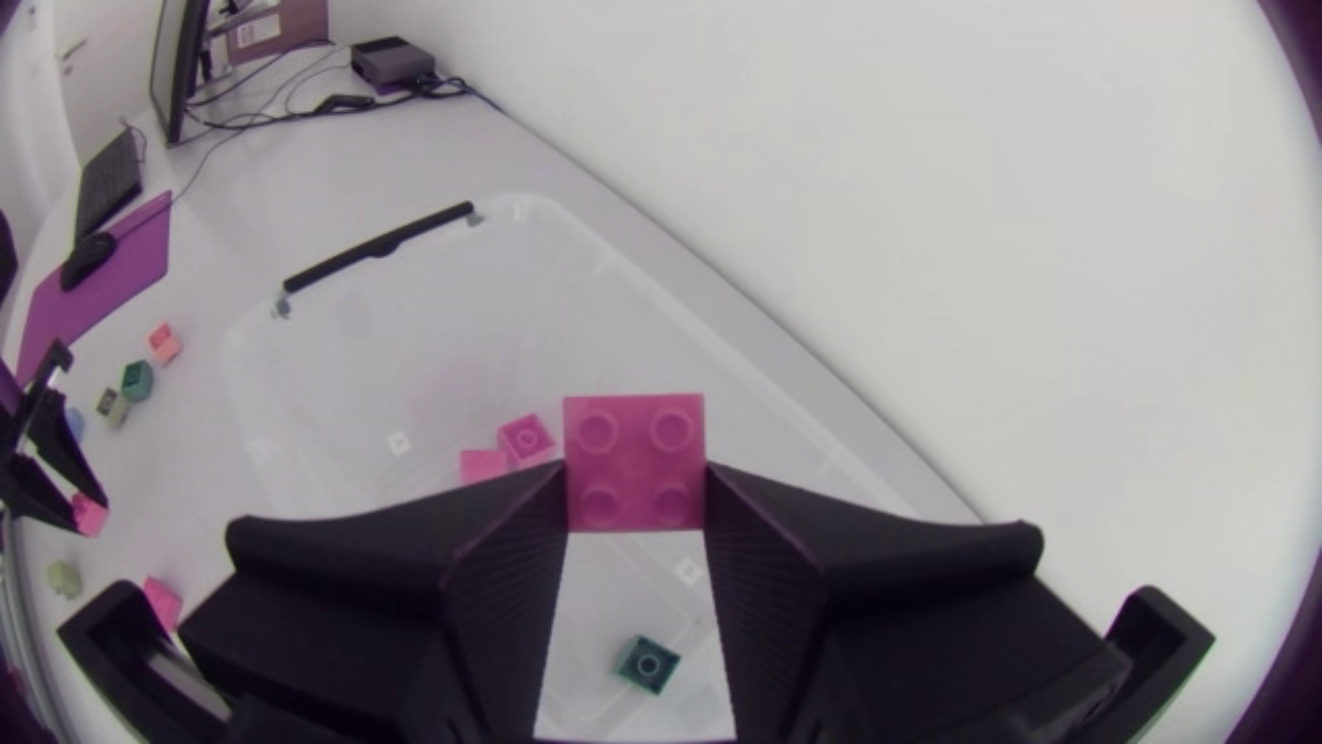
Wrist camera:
The depth at the small green square brick at column 649, row 662 is 24.0 cm.
The camera is separated from the pink duplo brick at column 635, row 437 by 9.6 cm.
From the image, the width of the pink duplo brick at column 635, row 437 is estimated at 2.9 cm.
